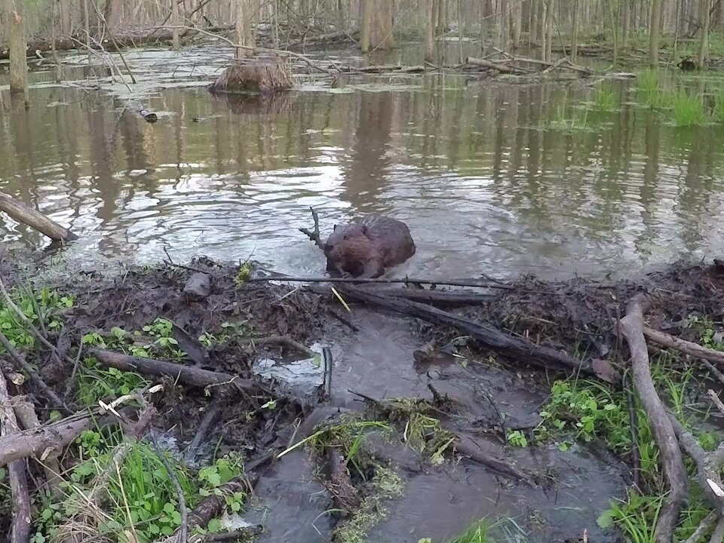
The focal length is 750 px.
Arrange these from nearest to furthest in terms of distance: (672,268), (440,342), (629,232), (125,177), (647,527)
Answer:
(647,527) → (440,342) → (672,268) → (629,232) → (125,177)

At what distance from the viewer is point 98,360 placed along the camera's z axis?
4155 mm

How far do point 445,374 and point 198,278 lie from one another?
6.27 ft

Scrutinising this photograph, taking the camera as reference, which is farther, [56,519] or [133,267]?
[133,267]

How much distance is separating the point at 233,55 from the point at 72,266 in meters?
21.8

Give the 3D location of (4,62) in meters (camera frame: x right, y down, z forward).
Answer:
(-11.48, -6.73, 24.11)

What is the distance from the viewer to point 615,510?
10.2 feet

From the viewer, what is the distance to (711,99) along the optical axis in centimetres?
1452

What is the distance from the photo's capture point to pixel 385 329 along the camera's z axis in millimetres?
5000

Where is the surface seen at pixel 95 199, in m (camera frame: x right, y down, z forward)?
(-2.96, -0.80, 8.33)

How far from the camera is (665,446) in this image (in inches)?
126

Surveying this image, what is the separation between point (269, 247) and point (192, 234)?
0.91m

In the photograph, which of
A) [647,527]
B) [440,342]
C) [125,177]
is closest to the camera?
[647,527]

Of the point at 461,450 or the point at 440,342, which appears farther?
the point at 440,342

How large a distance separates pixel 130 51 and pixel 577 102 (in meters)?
19.3

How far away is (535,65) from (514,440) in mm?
19226

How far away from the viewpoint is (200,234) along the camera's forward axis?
716cm

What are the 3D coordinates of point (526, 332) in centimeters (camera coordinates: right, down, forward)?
(102, 38, 465)

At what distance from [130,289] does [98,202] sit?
3.45m

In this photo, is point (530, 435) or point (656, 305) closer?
point (530, 435)

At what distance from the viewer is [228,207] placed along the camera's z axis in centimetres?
810

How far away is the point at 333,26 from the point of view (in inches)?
1343

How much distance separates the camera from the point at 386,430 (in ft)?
12.5
